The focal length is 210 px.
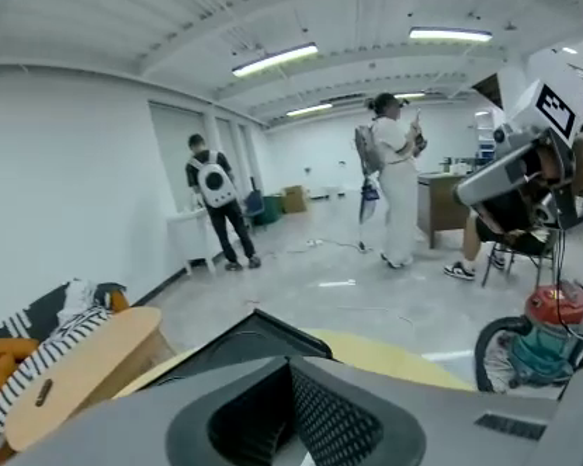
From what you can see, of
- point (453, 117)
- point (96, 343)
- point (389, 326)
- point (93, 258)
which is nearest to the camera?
point (96, 343)

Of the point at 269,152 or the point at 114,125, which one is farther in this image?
the point at 269,152

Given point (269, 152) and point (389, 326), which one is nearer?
point (389, 326)

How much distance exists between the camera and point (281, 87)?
13.831 ft

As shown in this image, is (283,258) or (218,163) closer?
(218,163)

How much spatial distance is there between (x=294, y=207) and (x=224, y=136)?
2.409 meters

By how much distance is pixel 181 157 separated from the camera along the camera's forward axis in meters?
3.089

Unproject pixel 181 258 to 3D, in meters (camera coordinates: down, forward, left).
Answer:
(0.342, 2.742, 1.524)

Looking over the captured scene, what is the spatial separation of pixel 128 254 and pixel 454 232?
12.979ft

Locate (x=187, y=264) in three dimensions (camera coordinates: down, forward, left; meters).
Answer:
(0.419, 2.731, 1.434)

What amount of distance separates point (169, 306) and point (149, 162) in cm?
183.5

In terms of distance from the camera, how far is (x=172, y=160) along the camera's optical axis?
9.425 ft

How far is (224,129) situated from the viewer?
4538 millimetres

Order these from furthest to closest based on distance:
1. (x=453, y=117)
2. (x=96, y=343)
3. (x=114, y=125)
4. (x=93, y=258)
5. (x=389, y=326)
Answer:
1. (x=453, y=117)
2. (x=114, y=125)
3. (x=93, y=258)
4. (x=389, y=326)
5. (x=96, y=343)

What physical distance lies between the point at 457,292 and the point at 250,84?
438.5 cm

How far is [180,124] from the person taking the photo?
10.281 ft

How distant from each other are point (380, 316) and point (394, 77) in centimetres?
559.7

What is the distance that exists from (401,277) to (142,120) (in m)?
3.493

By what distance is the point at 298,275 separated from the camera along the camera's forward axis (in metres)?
2.147

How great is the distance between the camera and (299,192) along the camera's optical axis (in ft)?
17.994

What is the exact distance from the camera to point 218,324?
5.068ft

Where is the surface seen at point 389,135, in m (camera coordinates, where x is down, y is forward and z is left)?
(-0.782, 1.553, -0.772)

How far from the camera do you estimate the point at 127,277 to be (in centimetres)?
190.3
